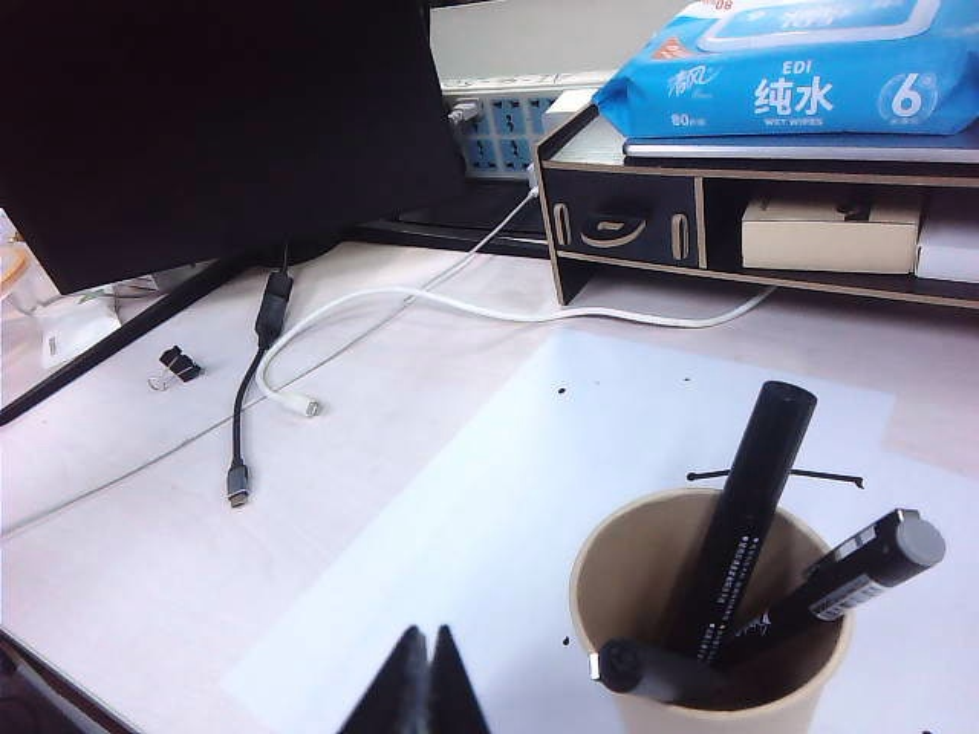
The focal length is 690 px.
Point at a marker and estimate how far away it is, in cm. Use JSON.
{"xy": [898, 546], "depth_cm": 15.0}
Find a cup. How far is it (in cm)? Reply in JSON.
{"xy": [634, 566], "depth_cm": 23.0}
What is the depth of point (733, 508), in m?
0.205
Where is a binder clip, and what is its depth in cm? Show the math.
Position in the image: (181, 367)
Edge pixels: (155, 389), (188, 356)
Size in the image = √((188 − 155)² + (389 − 356)²) = 47 px
Physical size ≈ 3.7 cm
Depth = focal length × physical size / size in the image = 690 × 3.7 / 47 = 54.3 cm
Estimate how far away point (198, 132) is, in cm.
53.2
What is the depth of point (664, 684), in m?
0.172
